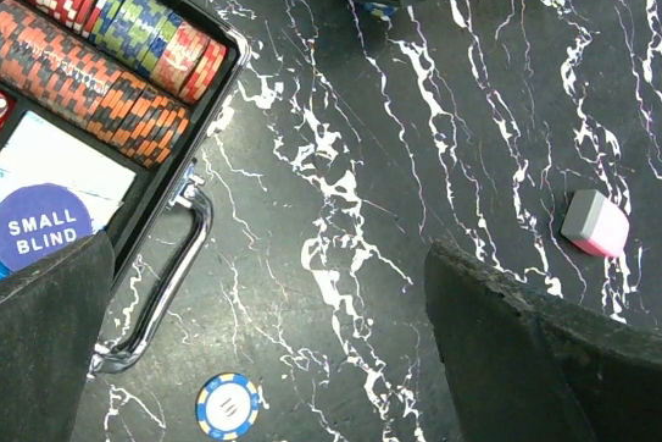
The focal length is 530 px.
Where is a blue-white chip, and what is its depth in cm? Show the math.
Location: (229, 394)
Endpoints: (228, 374), (228, 440)
Apparent span = 440 − 374 = 66 px
True span ≈ 4.1 cm
Distance = focal length × true span ÷ apparent span = 530 × 4.1 ÷ 66 = 32.9 cm
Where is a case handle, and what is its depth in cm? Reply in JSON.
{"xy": [115, 358], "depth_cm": 29.0}
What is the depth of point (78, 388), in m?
0.126
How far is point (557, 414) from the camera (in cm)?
8.0
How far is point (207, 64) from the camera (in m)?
0.290
